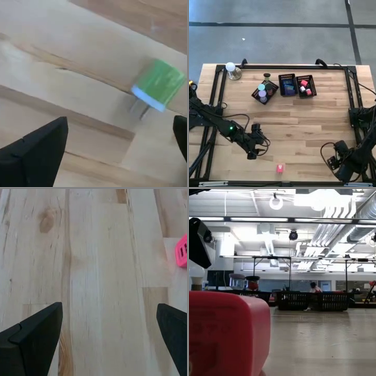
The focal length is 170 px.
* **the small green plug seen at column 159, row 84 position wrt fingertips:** Right: 32 mm, up: 13 mm and forward: 38 mm.
